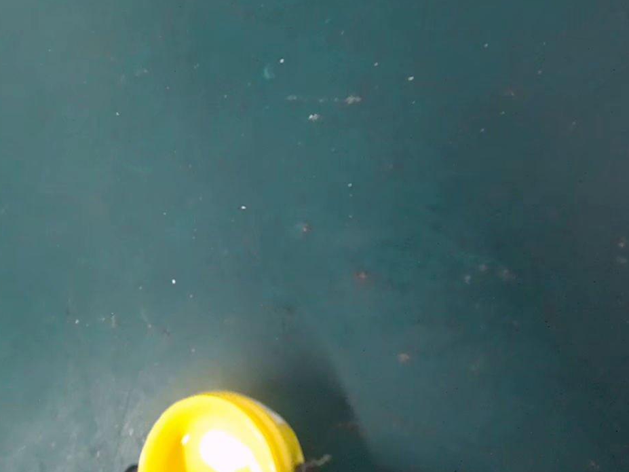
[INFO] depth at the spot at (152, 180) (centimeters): 13.5
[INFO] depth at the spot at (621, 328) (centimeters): 11.8
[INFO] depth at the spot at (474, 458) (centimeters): 11.0
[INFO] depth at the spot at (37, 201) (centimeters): 13.4
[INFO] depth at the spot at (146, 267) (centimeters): 12.6
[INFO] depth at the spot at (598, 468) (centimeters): 11.0
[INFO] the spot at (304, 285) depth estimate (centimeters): 12.3
